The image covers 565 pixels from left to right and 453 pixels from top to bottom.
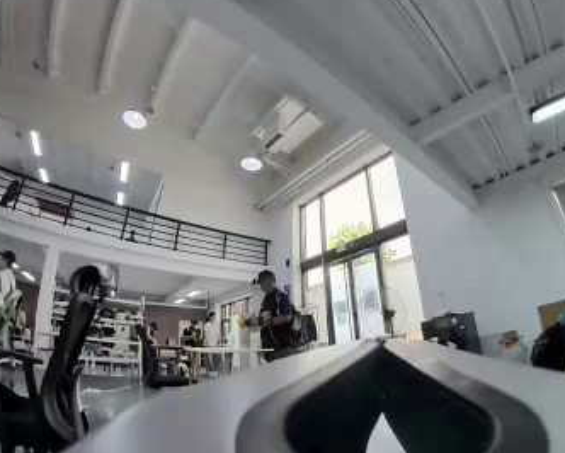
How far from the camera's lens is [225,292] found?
8172mm

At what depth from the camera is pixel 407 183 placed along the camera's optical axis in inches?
175.61

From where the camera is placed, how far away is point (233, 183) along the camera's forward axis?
26.624 feet

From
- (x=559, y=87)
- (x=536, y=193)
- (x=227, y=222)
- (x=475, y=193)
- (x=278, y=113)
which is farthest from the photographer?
(x=227, y=222)

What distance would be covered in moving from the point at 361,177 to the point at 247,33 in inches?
206.91

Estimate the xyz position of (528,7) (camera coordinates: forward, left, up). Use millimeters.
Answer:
(864, -1528, 1592)

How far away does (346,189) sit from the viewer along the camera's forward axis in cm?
654.4

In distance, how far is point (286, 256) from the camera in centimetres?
748.3

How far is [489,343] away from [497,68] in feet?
11.146

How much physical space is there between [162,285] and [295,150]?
5.386 m

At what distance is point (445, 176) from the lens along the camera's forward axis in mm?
2503

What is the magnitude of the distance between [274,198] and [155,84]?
434.1cm

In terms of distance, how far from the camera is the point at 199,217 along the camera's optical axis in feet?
23.941

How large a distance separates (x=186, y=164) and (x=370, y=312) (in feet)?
20.085

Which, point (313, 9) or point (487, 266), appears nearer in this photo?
point (313, 9)

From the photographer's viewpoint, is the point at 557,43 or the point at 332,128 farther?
the point at 332,128

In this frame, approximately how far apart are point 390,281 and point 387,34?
445.6 centimetres

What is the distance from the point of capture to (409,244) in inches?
180.03

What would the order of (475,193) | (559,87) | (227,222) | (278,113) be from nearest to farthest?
1. (559,87)
2. (475,193)
3. (278,113)
4. (227,222)

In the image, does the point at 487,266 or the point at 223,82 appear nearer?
the point at 487,266

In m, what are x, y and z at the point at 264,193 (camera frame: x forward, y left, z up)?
(8.586, 0.594, 1.066)

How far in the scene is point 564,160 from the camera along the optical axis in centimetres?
207.5

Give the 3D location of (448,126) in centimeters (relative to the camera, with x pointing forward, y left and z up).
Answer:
(188.4, -144.5, 93.5)
